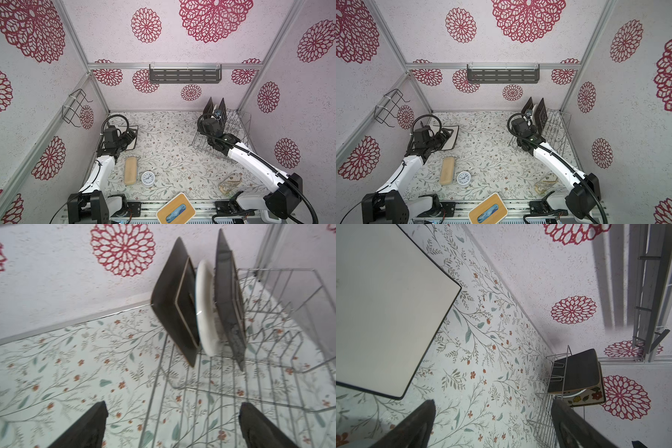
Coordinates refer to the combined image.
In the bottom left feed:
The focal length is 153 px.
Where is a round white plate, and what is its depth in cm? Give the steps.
Location: (204, 304)
Opposite edges: (201, 260), (211, 355)
Span in pixels = sqrt((211 - 201)^2 + (355 - 260)^2) = 96 px
Actual span: about 17.6 cm
Distance from the camera = focal length * actual span / span in pixels = 153 * 17.6 / 96 = 28.1 cm
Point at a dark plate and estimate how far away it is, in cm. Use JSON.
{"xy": [170, 304], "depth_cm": 23.5}
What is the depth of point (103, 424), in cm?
9.2
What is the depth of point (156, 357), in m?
0.41
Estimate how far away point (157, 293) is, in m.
0.22
